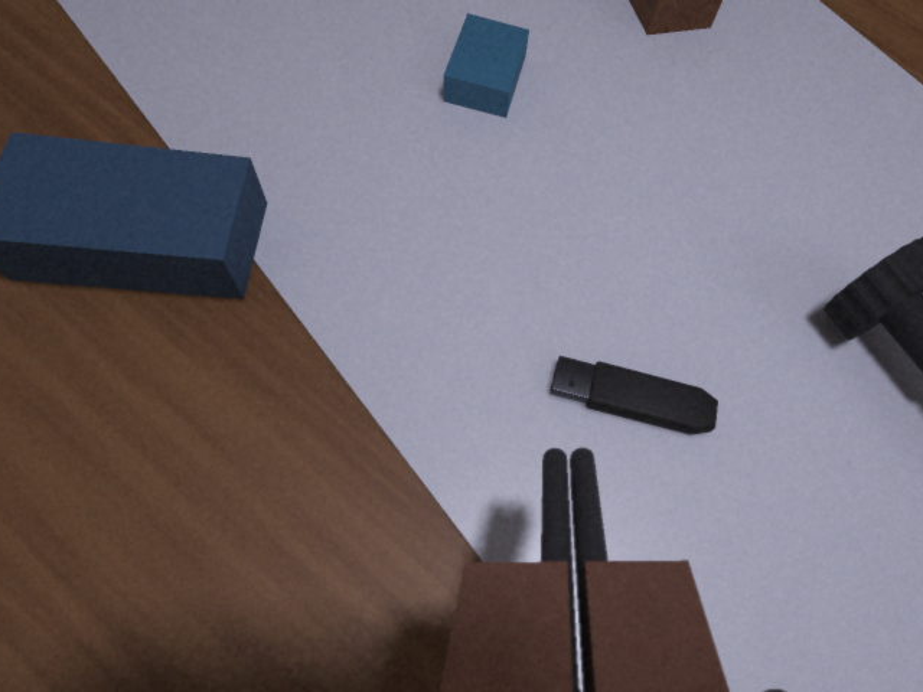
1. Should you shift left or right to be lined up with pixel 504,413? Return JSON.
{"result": "left"}
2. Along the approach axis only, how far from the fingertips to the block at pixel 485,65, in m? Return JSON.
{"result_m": 0.145}
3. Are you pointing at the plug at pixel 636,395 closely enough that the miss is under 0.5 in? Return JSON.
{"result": false}
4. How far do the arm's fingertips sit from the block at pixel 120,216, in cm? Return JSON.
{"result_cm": 14.9}
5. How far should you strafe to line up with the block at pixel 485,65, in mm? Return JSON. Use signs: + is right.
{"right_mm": -28}
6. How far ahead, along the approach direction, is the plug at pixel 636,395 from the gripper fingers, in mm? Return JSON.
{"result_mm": 65}
